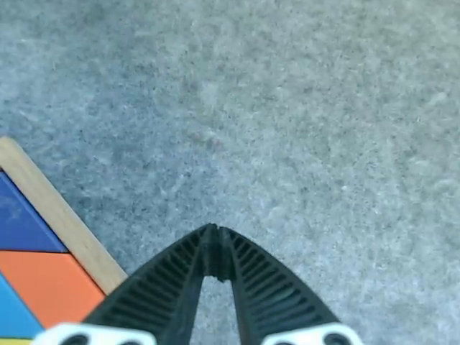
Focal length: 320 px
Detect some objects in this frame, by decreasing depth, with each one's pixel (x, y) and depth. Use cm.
- dark blue puzzle piece: [22, 228]; 14.1 cm
- wooden tangram puzzle: [54, 270]; 13.9 cm
- orange puzzle piece: [54, 287]; 13.8 cm

